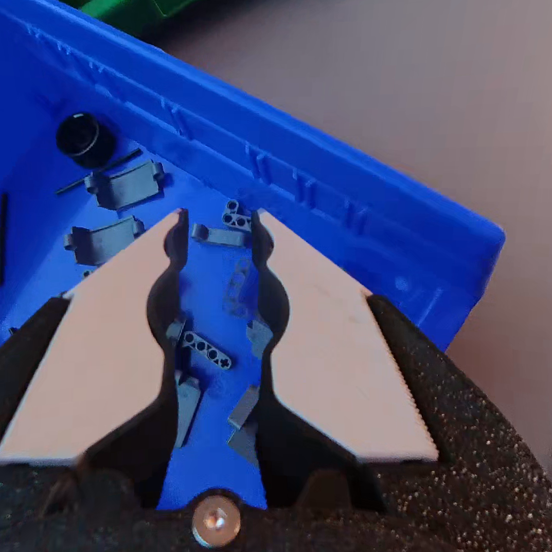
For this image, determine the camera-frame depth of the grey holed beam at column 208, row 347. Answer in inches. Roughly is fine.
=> 9 in, roughly.
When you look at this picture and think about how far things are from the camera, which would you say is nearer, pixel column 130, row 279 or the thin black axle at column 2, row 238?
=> Going with pixel column 130, row 279.
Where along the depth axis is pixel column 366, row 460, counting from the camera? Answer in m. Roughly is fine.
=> It's about 0.07 m away.
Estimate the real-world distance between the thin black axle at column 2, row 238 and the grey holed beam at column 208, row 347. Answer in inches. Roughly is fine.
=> It's about 6 in.
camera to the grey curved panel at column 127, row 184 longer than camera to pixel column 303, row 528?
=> yep
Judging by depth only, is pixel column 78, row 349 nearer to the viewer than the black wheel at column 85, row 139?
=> yep
